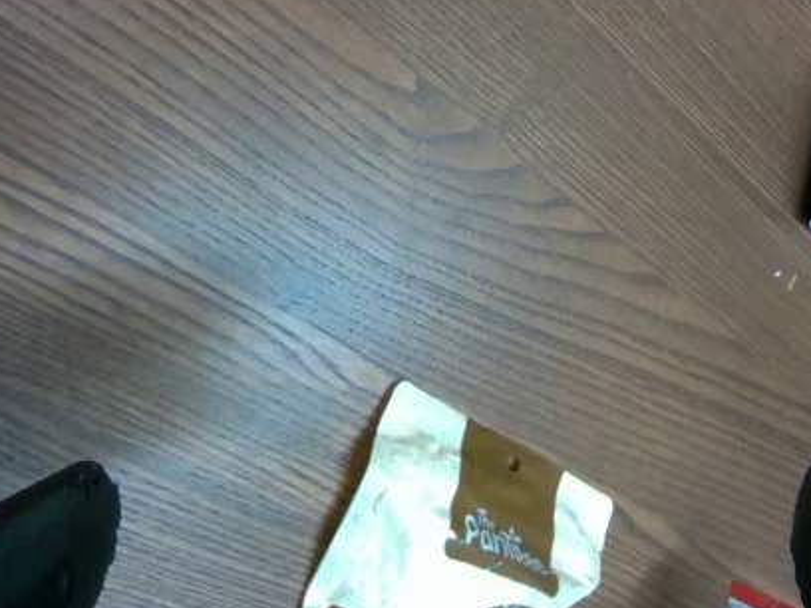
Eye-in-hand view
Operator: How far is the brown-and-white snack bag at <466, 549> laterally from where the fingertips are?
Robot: 9 millimeters right
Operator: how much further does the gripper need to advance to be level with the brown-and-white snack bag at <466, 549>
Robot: 141 millimeters
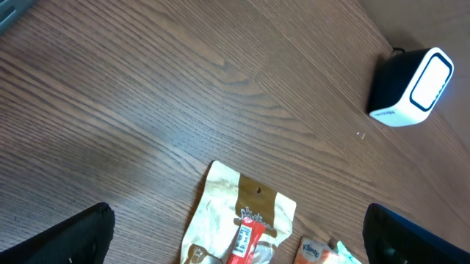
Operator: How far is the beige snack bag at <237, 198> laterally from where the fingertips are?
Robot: 3 millimeters right
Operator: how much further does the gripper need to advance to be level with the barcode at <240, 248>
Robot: 113 millimeters
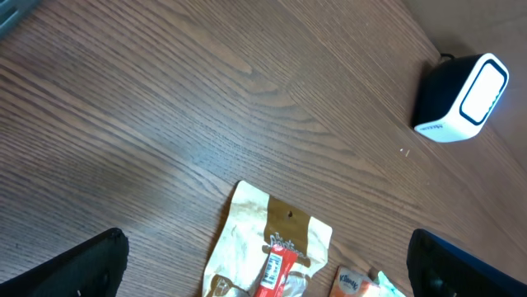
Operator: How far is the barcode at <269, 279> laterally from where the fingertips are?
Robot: 6 millimeters right
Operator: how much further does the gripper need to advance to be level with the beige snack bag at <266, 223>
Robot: 151 millimeters
